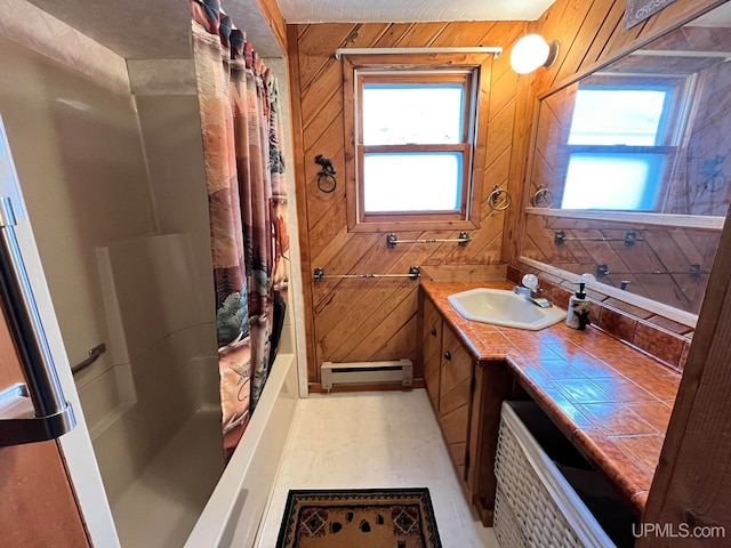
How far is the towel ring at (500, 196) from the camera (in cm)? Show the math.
Opposite edges: (498, 185), (498, 211)
Real size ≈ 16.9 cm
Apparent size = 211 − 185 = 26 px
Focal length ≈ 300 px
Distance = focal length × real size ÷ apparent size = 300 × 16.9 ÷ 26 = 195.0 cm
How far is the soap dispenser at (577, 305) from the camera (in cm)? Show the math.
Opposite edges: (583, 282), (576, 329)
Real size ≈ 21.3 cm
Apparent size = √((583 − 576)² + (329 − 282)²) = 48 px
Distance = focal length × real size ÷ apparent size = 300 × 21.3 ÷ 48 = 133.1 cm
